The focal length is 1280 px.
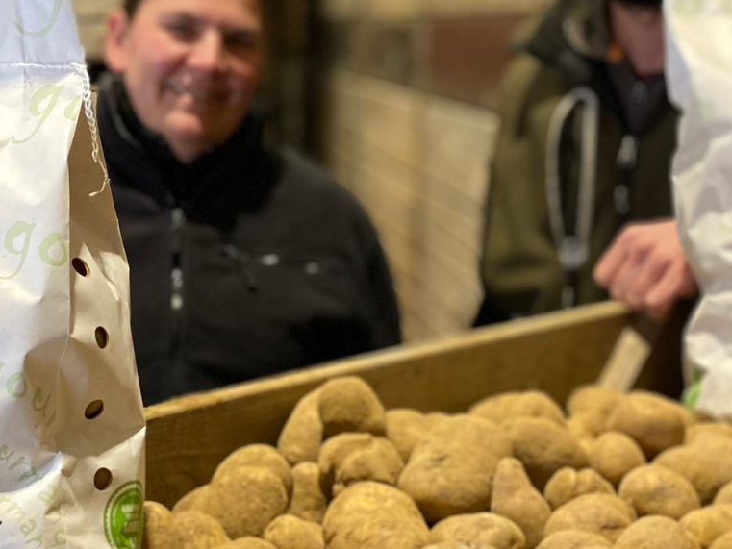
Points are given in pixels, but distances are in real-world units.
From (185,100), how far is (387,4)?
3.51 m

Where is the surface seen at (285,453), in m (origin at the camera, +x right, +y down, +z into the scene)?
(-0.09, 0.19, 1.37)

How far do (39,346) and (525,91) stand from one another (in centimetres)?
169

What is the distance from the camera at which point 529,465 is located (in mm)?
1380

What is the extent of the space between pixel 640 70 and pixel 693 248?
69cm

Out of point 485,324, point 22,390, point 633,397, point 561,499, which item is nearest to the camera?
point 22,390

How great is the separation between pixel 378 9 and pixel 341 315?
12.1 ft

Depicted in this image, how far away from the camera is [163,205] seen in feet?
7.17

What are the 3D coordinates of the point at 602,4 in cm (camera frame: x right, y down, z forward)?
(41, -47, 232)

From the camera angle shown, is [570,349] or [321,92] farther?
[321,92]

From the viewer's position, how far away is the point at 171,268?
2.16m

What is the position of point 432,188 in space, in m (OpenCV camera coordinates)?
(0.23, -0.31, 4.69)

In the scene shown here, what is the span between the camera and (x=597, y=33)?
232cm

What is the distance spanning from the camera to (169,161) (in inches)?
85.9

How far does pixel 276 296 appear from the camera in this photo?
2.20 meters

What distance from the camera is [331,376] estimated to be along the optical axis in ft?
4.87

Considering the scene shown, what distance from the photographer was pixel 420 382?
1590mm

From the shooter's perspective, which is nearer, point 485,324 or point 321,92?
point 485,324

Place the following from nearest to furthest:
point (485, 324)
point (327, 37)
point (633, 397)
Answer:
1. point (633, 397)
2. point (485, 324)
3. point (327, 37)

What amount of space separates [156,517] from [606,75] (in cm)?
144

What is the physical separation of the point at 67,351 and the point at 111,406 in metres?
0.08

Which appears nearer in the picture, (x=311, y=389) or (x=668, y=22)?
(x=311, y=389)

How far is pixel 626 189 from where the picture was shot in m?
2.29
